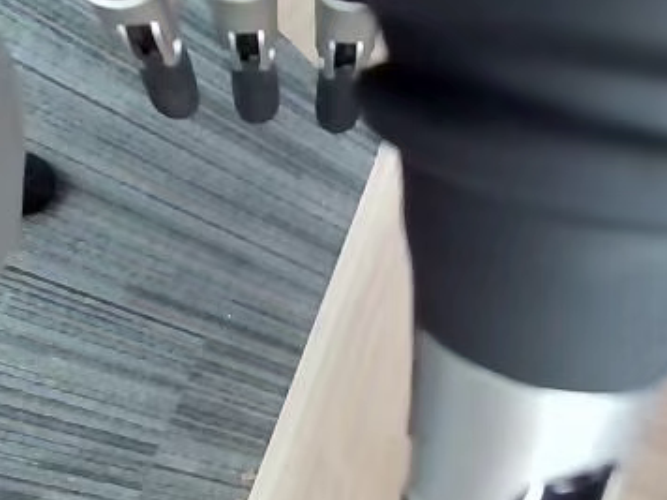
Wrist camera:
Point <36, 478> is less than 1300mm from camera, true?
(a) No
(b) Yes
b
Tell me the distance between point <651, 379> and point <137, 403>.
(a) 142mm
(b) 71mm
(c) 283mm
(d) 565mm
d
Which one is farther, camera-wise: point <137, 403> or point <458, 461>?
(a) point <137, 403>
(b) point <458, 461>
a
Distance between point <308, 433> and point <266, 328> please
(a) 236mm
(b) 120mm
b
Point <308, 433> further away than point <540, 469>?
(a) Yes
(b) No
a
